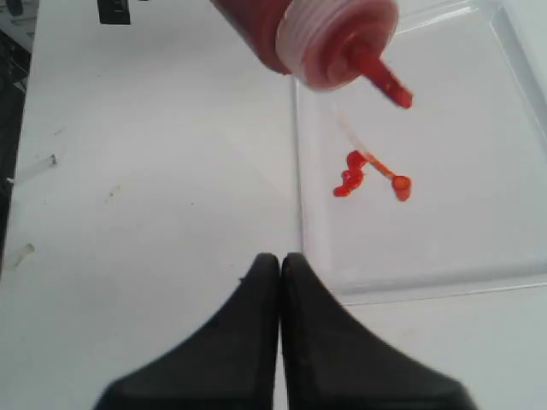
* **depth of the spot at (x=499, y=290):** 27.1cm
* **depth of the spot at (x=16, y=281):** 43.1cm
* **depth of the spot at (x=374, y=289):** 29.8cm
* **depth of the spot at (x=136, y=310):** 36.4cm
